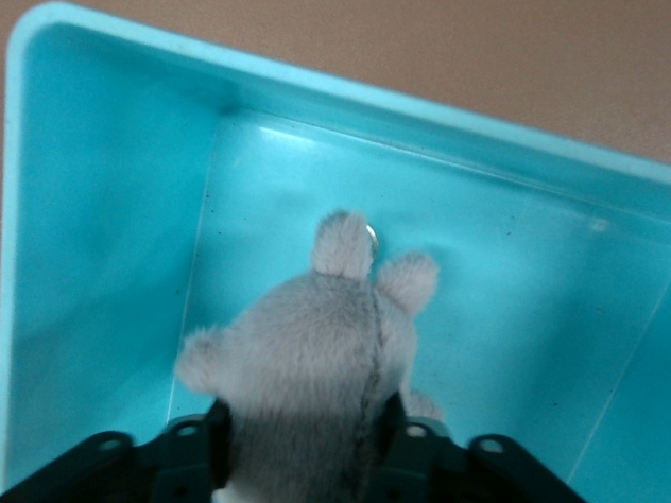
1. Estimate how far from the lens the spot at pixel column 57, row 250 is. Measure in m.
~0.117 metres
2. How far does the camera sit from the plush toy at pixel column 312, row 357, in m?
~0.126 metres
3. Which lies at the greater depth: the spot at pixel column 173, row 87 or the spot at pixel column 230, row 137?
the spot at pixel column 230, row 137
